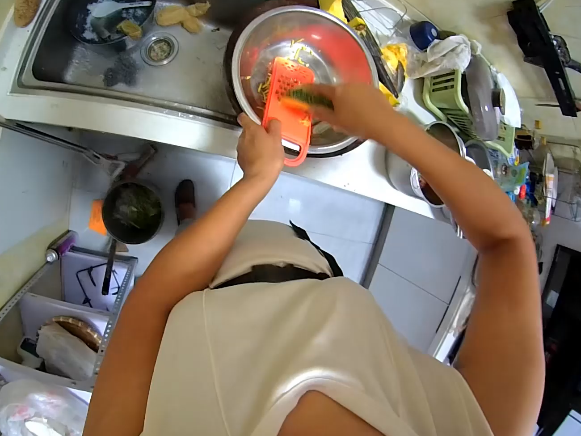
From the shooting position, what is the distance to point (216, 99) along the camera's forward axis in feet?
2.276

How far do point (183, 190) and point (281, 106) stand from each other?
0.922 meters

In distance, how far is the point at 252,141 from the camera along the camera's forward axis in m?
0.383

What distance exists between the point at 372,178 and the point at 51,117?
30.09 inches

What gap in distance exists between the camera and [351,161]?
651 millimetres

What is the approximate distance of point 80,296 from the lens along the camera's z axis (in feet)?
3.244

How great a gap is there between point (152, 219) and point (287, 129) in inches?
34.81

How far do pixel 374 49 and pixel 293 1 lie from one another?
0.723 ft

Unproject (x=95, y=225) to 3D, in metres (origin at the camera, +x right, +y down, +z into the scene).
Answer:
(-0.918, 0.034, 1.061)

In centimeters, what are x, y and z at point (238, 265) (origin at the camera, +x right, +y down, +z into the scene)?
(-6.7, 6.1, 34.9)

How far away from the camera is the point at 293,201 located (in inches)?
55.79

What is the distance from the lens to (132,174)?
41.11 inches

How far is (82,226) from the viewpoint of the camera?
1.062 metres

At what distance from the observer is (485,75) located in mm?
527

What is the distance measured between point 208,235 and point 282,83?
0.313 m

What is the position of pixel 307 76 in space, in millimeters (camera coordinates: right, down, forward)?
(39, -282, 499)

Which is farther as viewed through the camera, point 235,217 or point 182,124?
point 182,124

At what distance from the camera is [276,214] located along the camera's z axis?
1.418 meters

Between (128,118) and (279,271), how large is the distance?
414 millimetres
